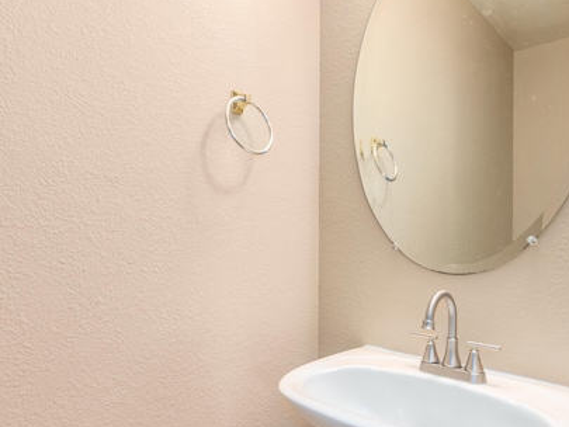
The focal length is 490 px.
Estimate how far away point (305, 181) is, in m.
1.201
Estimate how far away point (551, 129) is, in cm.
92.0
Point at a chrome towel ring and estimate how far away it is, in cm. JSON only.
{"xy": [238, 110], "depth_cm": 101.8}
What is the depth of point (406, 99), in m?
1.108
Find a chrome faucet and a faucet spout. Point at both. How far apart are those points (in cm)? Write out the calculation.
Chrome faucet: at (451, 346), depth ≈ 93.7 cm
Faucet spout: at (450, 326), depth ≈ 94.3 cm
Difference across the image ≈ 3.7 cm
Depth difference = 94.3 - 93.7 = 0.6 cm
Distance = √(difference across the image² + depth difference²) = √(3.7² + 0.6²) = 3.7 cm
